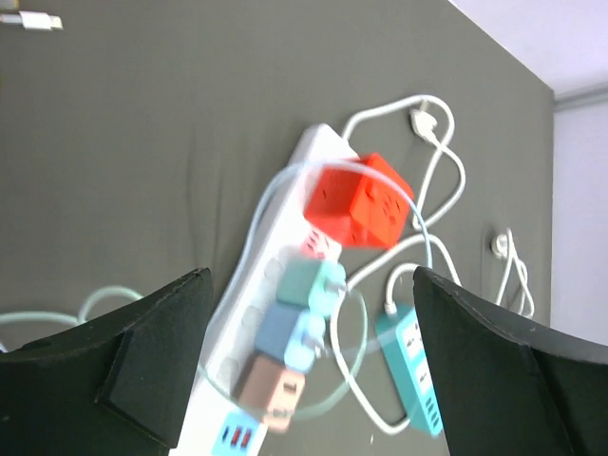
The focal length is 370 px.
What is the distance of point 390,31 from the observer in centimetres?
44.6

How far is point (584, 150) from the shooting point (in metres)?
0.797

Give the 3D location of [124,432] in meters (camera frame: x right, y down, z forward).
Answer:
(-0.042, 0.046, 0.083)

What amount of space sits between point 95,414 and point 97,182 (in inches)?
8.52

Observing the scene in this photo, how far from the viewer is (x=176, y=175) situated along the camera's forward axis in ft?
0.933

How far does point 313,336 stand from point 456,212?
14.09 inches

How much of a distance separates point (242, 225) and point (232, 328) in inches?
3.44

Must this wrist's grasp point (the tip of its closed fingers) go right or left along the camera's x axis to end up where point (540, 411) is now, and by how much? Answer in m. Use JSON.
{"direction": "right", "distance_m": 0.041}

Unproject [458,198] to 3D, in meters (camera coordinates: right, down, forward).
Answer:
(0.219, -0.045, 0.543)

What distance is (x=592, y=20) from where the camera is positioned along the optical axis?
55.9 cm

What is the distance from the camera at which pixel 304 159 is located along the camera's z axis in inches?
13.17

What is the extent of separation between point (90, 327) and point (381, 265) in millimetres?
373

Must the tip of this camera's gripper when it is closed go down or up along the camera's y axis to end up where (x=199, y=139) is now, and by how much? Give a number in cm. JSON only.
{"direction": "up", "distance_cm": 9.1}

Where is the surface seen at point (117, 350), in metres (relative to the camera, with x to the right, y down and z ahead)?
(-0.041, 0.026, 0.079)

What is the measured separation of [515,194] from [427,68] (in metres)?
0.315

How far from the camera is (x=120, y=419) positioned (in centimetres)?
8.1

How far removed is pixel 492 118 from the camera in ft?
2.013

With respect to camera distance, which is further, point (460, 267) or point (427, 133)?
point (460, 267)

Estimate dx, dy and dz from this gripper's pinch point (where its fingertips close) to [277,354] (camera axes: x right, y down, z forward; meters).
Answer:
(-0.023, 0.072, 0.118)

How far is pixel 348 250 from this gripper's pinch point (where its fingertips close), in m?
0.255

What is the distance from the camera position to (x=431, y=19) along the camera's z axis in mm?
501

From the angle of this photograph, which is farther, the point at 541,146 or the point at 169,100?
the point at 541,146

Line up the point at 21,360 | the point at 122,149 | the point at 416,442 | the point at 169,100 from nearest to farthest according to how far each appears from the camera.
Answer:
the point at 21,360
the point at 122,149
the point at 169,100
the point at 416,442

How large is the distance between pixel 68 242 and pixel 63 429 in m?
0.209

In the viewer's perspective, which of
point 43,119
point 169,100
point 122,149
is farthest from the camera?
point 169,100

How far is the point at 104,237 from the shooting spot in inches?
9.95

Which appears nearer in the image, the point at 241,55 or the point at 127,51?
the point at 127,51
